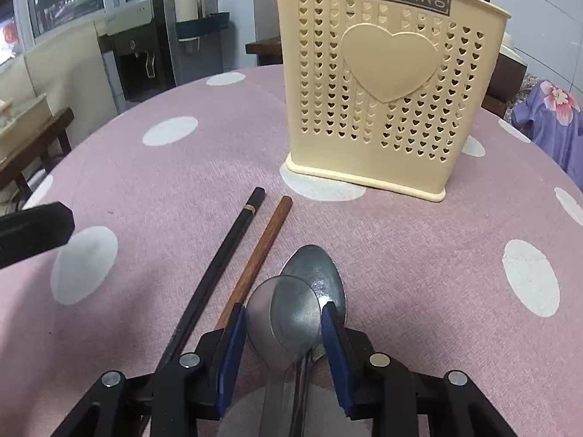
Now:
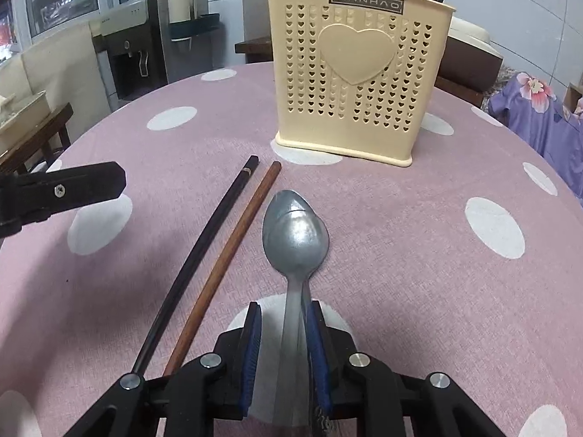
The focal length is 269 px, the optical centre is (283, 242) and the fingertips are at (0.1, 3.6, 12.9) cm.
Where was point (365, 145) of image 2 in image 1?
[393, 176]
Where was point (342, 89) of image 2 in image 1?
[370, 107]
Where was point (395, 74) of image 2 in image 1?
[436, 91]
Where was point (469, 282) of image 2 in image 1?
[503, 355]
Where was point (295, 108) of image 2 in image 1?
[311, 128]
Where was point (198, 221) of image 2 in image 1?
[190, 276]
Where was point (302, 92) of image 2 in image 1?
[320, 108]
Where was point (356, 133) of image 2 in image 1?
[384, 161]
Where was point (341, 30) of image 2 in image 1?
[370, 32]
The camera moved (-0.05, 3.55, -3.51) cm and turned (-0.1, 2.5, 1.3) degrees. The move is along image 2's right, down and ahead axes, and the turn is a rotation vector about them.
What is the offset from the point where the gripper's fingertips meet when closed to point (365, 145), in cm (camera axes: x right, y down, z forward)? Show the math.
Match in image 1: (393, 176)
Lens distortion: too large to triangulate
Estimated depth ≈ 22.2 cm
Right of the camera ≈ 7.3 cm
Down from the camera ≈ -8.7 cm
Offset = (right, down, depth) − fingertips = (7.3, -8.7, 22.2) − (0.1, 3.6, 12.9) = (7.2, -12.3, 9.3) cm
Would the fingertips close on that exact spot? no
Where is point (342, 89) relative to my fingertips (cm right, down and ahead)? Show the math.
Match in image 1: (370, 107)
Lens distortion: too large to triangulate
Estimated depth ≈ 18.6 cm
Right of the camera ≈ 4.7 cm
Down from the camera ≈ -12.2 cm
Offset = (right, down, depth) − fingertips = (4.7, -12.2, 18.6) − (0.1, 3.6, 12.9) = (4.6, -15.8, 5.7) cm
Would the fingertips close on that exact spot? no
